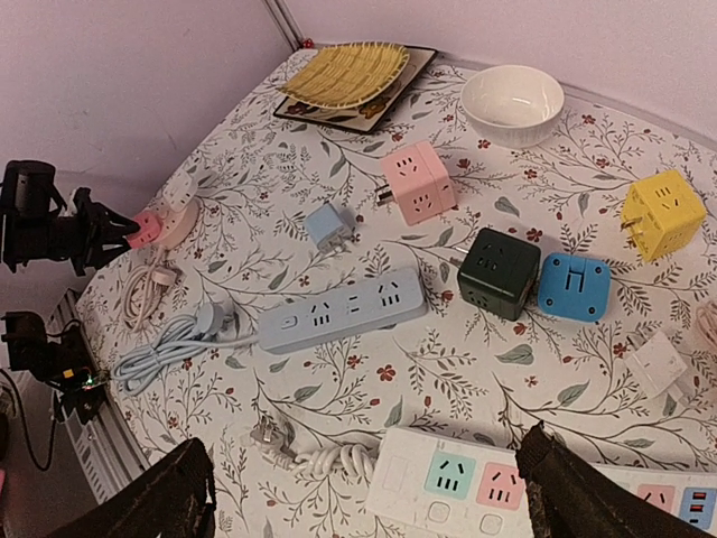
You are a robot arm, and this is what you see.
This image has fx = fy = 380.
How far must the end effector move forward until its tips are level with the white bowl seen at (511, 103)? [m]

0.39 m

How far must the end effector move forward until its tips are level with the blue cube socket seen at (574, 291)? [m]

0.20 m

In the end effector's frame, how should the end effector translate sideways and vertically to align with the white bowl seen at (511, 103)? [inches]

right: 7 in, up: 4 in

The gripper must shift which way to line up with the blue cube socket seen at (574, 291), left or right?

right

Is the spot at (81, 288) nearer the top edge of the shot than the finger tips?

yes

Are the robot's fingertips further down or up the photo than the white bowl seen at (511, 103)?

down

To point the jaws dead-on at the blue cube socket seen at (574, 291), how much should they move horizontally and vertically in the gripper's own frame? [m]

right: 0.19 m, down: 0.06 m

